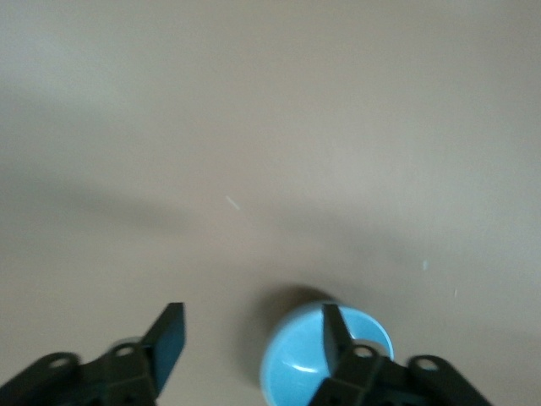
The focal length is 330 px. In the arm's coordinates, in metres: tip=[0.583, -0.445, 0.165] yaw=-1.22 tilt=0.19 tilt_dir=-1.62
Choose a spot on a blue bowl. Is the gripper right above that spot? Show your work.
Blue bowl: at (293, 367)
Where the gripper would land: (233, 241)
Gap right in the image ~ 0.057 m
Gap up in the image ~ -0.138 m
Image right, in the arm's axes = (cos(yaw), sin(yaw)) = (cos(-1.22), sin(-1.22)) = (0.344, -0.939)
Image up, in the arm's axes = (-sin(yaw), cos(yaw)) = (0.939, 0.344)
Move = gap right * image right + gap up * image up = 0.057 * (0.344, -0.939) + (-0.138) * (0.939, 0.344) = (-0.110, -0.101) m
Goal = tip + move = (0.583, -0.445) + (-0.110, -0.101) = (0.473, -0.546) m
Distance to move = sqrt((-0.110)**2 + (-0.101)**2) = 0.149 m
Lined up (within 0.02 m)? 0.149 >= 0.02, so no
